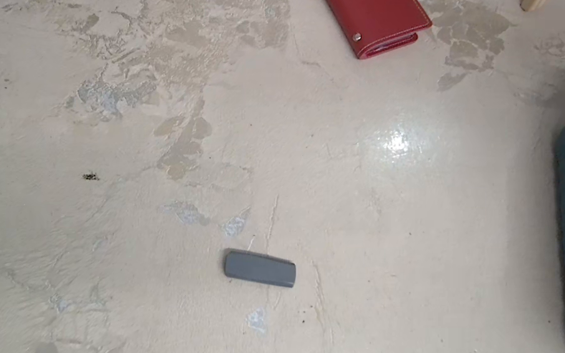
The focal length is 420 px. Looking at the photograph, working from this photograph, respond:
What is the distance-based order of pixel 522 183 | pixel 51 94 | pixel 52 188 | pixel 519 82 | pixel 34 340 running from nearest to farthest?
pixel 34 340, pixel 52 188, pixel 51 94, pixel 522 183, pixel 519 82

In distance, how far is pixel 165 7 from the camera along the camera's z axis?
385 mm

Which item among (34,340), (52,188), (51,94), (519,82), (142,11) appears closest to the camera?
(34,340)

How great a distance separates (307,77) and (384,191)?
117 mm

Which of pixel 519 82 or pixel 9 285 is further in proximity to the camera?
pixel 519 82

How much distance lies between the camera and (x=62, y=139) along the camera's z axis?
0.318 metres

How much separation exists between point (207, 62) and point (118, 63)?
0.079 meters

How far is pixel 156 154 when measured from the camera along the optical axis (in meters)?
0.334

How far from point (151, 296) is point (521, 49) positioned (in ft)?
1.363

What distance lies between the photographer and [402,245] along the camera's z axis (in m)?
0.362

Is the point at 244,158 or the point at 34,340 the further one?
the point at 244,158

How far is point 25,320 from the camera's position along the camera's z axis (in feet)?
0.879

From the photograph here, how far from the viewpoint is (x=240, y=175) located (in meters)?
0.346

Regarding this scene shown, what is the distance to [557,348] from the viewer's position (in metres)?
0.366

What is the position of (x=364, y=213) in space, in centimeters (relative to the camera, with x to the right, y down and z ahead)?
(6.4, 2.9, 36.2)

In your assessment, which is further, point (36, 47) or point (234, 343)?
point (36, 47)

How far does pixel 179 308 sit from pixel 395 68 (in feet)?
0.931

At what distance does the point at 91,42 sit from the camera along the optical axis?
354 mm

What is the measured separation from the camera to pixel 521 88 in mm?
446

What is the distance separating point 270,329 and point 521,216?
0.240 metres

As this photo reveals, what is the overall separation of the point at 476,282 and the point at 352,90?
0.598 ft

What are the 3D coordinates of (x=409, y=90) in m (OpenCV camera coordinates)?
(0.112, -0.074, 0.415)

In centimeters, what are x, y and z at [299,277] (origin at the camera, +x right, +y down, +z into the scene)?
(1.0, 7.4, 33.0)
